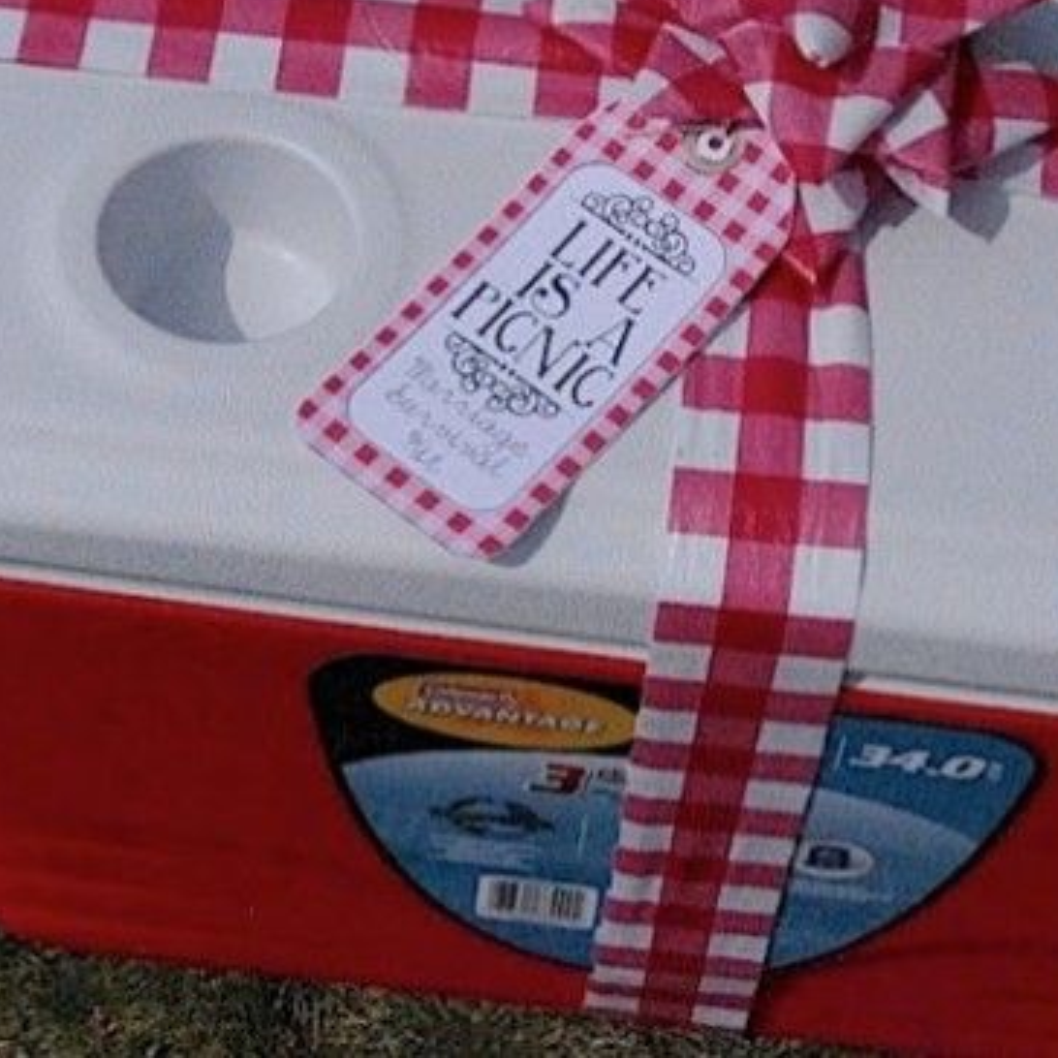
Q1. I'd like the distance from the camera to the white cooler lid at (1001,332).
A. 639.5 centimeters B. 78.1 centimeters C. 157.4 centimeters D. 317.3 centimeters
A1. C

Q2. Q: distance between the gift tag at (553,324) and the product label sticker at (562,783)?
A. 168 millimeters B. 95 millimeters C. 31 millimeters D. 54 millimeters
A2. A

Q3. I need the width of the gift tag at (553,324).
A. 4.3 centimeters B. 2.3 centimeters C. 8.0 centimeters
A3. C

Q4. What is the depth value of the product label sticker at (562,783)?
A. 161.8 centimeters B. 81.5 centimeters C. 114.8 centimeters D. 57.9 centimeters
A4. A

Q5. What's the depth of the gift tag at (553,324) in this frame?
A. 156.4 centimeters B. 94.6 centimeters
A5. A

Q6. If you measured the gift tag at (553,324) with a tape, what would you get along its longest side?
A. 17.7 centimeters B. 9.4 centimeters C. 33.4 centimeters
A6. A

